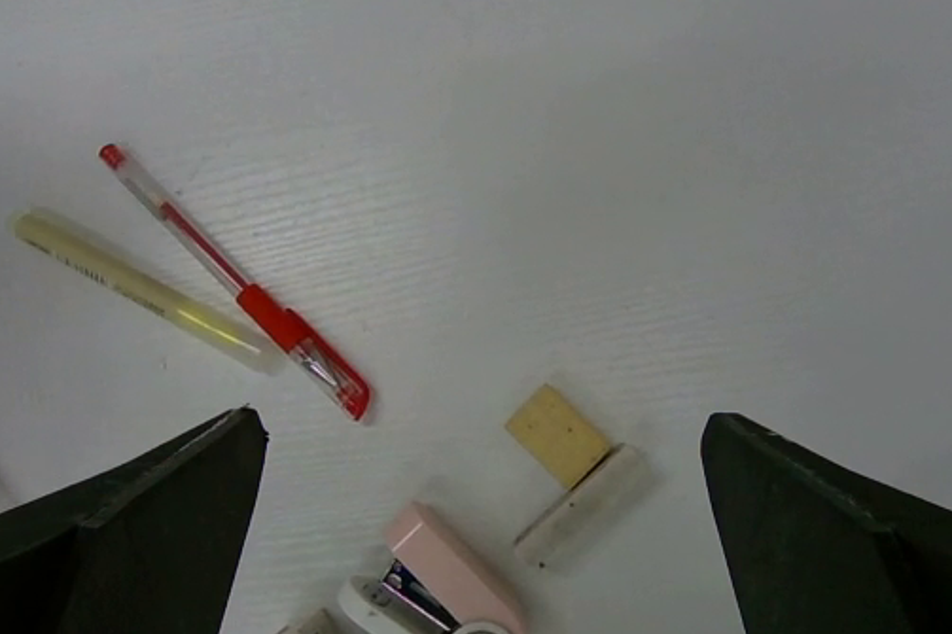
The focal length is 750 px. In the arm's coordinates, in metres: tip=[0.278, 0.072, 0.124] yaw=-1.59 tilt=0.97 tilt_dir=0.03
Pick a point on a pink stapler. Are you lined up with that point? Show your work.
Pink stapler: pixel (440, 610)
Going straight down, the gripper lands at: (507, 419)
Gap right in the image: about -0.023 m
Gap up in the image: about -0.063 m
Image right, in the arm's axes = (cos(yaw), sin(yaw)) = (cos(-1.59), sin(-1.59)) = (-0.019, -1.000)
Image up, in the arm's axes = (-sin(yaw), cos(yaw)) = (1.000, -0.019)
Move = gap right * image right + gap up * image up = -0.023 * (-0.019, -1.000) + (-0.063) * (1.000, -0.019) = (-0.063, 0.024) m
New position = tip + move = (0.278, 0.072) + (-0.063, 0.024) = (0.215, 0.096) m
Distance to move = sqrt((-0.063)^2 + 0.024^2) = 0.067 m
Lined up (within 0.02 m)? 0.067 >= 0.02, so no
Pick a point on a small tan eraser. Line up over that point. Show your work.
Small tan eraser: pixel (553, 432)
Going straight down, the gripper lands at: (507, 419)
Gap right in the image: about 0.016 m
Gap up in the image: about -0.005 m
Image right, in the arm's axes = (cos(yaw), sin(yaw)) = (cos(-1.59), sin(-1.59)) = (-0.019, -1.000)
Image up, in the arm's axes = (-sin(yaw), cos(yaw)) = (1.000, -0.019)
Move = gap right * image right + gap up * image up = 0.016 * (-0.019, -1.000) + (-0.005) * (1.000, -0.019) = (-0.005, -0.016) m
New position = tip + move = (0.278, 0.072) + (-0.005, -0.016) = (0.273, 0.056) m
Distance to move = sqrt((-0.005)^2 + (-0.016)^2) = 0.017 m
Lined up before the move (within 0.02 m)? 0.017 < 0.02, so yes
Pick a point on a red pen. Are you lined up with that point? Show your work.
Red pen: pixel (281, 322)
Going straight down, the gripper lands at: (507, 419)
Gap right in the image: about -0.083 m
Gap up in the image: about 0.035 m
Image right, in the arm's axes = (cos(yaw), sin(yaw)) = (cos(-1.59), sin(-1.59)) = (-0.019, -1.000)
Image up, in the arm's axes = (-sin(yaw), cos(yaw)) = (1.000, -0.019)
Move = gap right * image right + gap up * image up = -0.083 * (-0.019, -1.000) + 0.035 * (1.000, -0.019) = (0.037, 0.082) m
New position = tip + move = (0.278, 0.072) + (0.037, 0.082) = (0.315, 0.154) m
Distance to move = sqrt(0.037^2 + 0.082^2) = 0.090 m
Lined up (within 0.02 m)? 0.090 >= 0.02, so no
